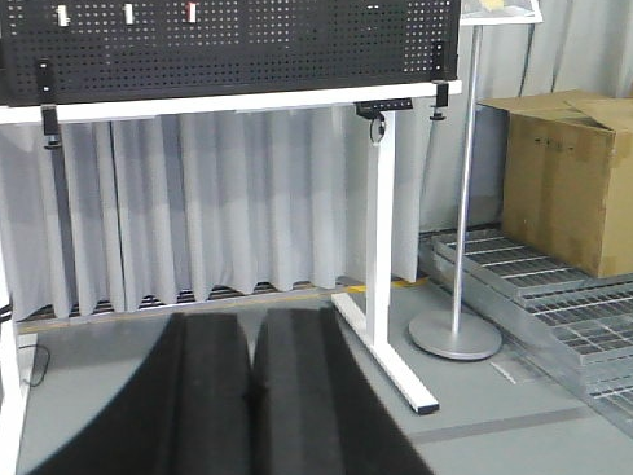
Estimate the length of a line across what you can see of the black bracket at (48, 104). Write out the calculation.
Physical size ≈ 18.0 cm
Endpoints: (43, 59), (53, 149)
Apparent size = √((53 − 43)² + (149 − 59)²) = 91 px
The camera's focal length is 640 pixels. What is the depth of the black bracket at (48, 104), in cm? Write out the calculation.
Depth = focal length × physical size ÷ apparent size = 640 × 18.0 ÷ 91 = 126.6 cm
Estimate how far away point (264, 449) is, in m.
0.081
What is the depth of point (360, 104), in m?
1.433
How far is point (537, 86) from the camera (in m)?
2.483
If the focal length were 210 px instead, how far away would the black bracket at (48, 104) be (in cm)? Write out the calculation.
Depth = focal length × physical size ÷ apparent size = 210 × 18.0 ÷ 91 = 41.5 cm
